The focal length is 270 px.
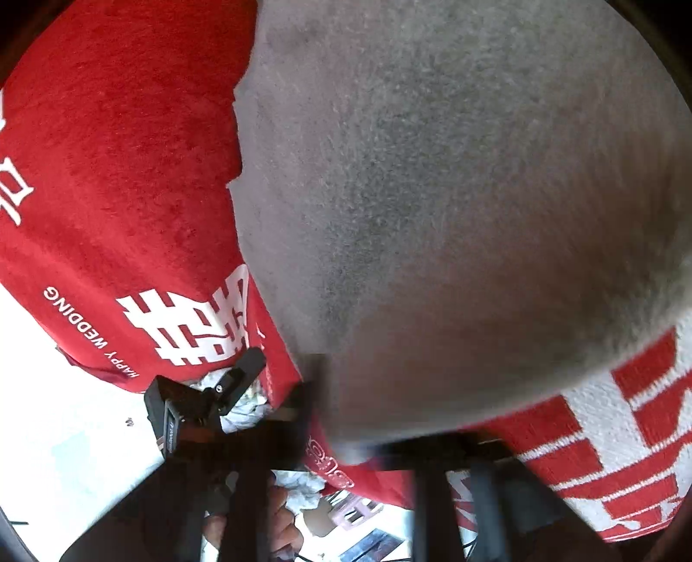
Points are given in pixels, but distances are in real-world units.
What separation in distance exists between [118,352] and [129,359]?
0.051 meters

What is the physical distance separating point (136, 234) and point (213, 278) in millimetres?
167

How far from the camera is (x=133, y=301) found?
37.2 cm

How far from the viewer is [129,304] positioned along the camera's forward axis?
37.5 centimetres

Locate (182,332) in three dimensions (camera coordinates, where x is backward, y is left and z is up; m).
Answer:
(-0.503, 0.342, -0.084)

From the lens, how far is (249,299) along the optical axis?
0.487 m

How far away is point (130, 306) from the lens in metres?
0.380

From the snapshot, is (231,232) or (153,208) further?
(231,232)

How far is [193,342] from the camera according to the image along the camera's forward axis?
55.5 cm

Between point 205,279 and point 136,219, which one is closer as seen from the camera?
point 136,219

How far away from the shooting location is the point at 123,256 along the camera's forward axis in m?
0.274

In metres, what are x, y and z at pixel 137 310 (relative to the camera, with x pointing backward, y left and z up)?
(-0.396, 0.383, -0.032)

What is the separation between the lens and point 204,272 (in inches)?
14.59

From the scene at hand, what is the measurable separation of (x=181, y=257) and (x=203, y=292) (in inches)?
3.76

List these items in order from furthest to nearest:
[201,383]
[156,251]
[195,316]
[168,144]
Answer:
1. [201,383]
2. [195,316]
3. [156,251]
4. [168,144]

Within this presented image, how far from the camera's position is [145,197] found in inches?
8.50

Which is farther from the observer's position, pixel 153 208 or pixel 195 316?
pixel 195 316

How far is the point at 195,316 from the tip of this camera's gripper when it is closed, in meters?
0.442

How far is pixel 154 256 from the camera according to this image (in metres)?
0.288

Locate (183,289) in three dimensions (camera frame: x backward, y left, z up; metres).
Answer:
(-0.372, 0.249, 0.007)

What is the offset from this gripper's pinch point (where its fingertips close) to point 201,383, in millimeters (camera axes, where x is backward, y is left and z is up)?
(-592, 436, -247)

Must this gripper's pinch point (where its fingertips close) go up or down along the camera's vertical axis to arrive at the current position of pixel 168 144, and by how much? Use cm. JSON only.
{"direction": "up", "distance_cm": 18.2}

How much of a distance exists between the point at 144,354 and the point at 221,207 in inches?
19.30

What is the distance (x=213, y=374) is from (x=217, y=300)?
386mm

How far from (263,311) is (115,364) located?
1.738ft

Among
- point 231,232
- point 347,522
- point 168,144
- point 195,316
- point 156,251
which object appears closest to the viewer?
point 168,144
